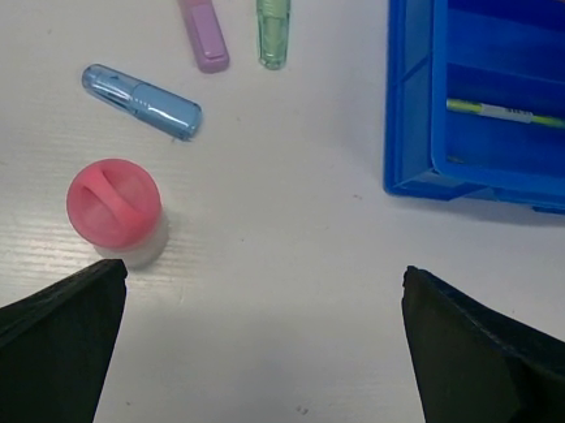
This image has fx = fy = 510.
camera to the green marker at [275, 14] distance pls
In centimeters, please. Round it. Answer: It's roughly 39 centimeters from the lens.
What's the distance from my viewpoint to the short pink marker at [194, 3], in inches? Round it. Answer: 15 inches.
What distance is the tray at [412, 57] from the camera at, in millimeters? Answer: The tray at [412, 57] sits about 364 millimeters away.
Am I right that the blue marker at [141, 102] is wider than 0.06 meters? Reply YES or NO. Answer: NO
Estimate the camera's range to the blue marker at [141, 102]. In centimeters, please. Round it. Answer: I'd estimate 35 centimeters.
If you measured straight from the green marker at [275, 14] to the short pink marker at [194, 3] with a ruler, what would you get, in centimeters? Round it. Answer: It comes to 6 centimeters.
